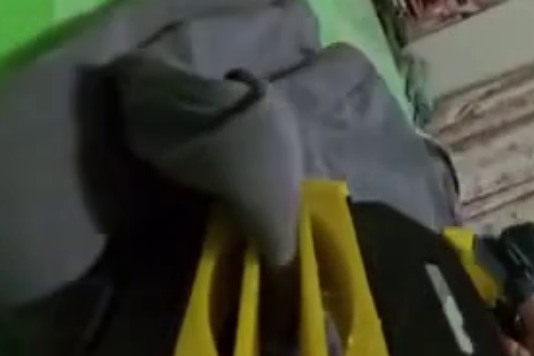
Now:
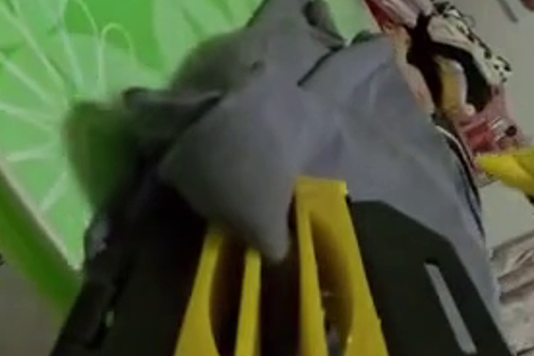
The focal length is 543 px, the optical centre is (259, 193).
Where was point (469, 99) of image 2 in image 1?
out of view
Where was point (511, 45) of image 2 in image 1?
out of view
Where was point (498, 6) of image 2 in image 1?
out of view
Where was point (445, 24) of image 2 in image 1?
out of view
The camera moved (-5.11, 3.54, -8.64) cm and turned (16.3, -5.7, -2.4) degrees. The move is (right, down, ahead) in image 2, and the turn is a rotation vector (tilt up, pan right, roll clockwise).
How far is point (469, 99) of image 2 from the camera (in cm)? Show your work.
Match in image 1: out of view, so can't triangulate
Estimated depth: about 223.5 cm
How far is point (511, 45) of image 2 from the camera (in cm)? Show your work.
Match in image 1: out of view, so can't triangulate
Estimated depth: about 251.2 cm
